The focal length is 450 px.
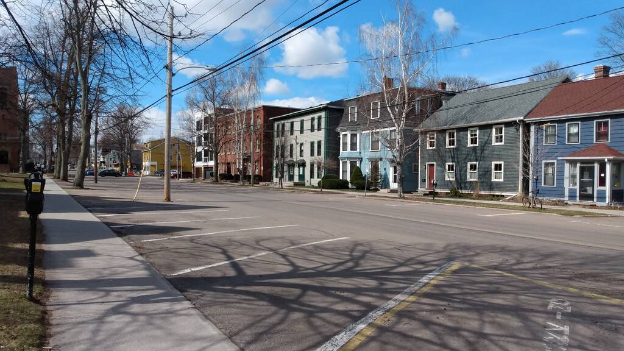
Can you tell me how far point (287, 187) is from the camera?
46.9m

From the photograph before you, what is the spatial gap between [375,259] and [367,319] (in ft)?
12.3

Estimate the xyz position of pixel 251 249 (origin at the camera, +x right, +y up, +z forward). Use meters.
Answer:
(-1.32, -1.63, 9.94)

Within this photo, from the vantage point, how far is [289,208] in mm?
21016

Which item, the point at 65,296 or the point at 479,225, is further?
the point at 479,225

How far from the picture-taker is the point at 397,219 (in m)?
17.0

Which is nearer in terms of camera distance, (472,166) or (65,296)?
(65,296)

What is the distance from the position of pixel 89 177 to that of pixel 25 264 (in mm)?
70484

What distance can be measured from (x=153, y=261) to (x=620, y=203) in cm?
2724

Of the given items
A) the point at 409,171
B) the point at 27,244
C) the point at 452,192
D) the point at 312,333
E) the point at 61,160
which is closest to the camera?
the point at 312,333

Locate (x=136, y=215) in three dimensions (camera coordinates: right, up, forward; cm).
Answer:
(-642, -146, 1650)

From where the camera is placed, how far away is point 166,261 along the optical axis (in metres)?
8.52

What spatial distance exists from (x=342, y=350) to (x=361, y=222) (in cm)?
1130

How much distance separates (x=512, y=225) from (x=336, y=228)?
21.6 feet

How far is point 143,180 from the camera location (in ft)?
221

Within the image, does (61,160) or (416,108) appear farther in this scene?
(61,160)

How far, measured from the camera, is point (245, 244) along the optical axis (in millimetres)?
10664

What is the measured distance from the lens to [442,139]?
37.4 meters

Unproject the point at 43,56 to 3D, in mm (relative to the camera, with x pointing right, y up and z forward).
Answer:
(-5789, 2556, 9711)

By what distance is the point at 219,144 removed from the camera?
6812cm

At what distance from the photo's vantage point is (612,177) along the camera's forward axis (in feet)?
84.5

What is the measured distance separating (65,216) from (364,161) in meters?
33.4

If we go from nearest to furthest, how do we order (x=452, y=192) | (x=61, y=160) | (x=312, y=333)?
(x=312, y=333) → (x=452, y=192) → (x=61, y=160)
